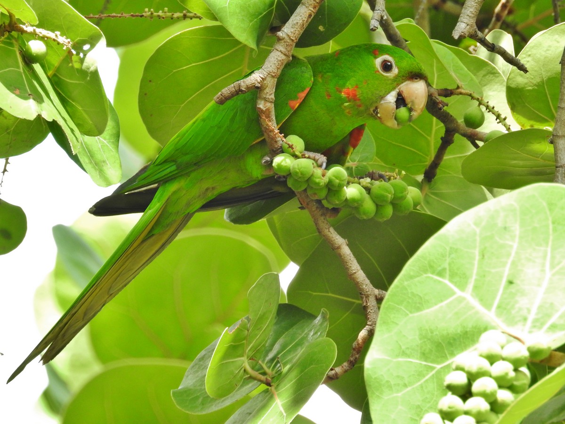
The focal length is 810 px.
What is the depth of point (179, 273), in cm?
52.1
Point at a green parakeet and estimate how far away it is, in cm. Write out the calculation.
Pixel: (237, 159)
Endpoints: (8, 379), (398, 49)
Apparent size = √((398 - 8)² + (379 - 49)²) = 511 px
Real size ≈ 30.7 cm
Distance = focal length · real size / apparent size = 810 · 30.7 / 511 = 48.7 cm
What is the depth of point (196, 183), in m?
0.492
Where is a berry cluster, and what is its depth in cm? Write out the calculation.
Pixel: (344, 186)
Endpoints: (273, 161), (412, 208)
Apparent size = √((412 - 273)² + (208 - 161)²) = 147 px
Real size ≈ 7.3 cm
Distance = focal length · real size / apparent size = 810 · 7.3 / 147 = 40.2 cm
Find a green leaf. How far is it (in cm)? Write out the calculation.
Pixel: (274, 354)
Endpoints: (177, 404), (326, 313)
Apparent size = √((326 - 177)² + (404 - 313)²) = 175 px
Real size ≈ 8.7 cm
Distance = focal length · real size / apparent size = 810 · 8.7 / 175 = 40.3 cm
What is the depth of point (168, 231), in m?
0.501
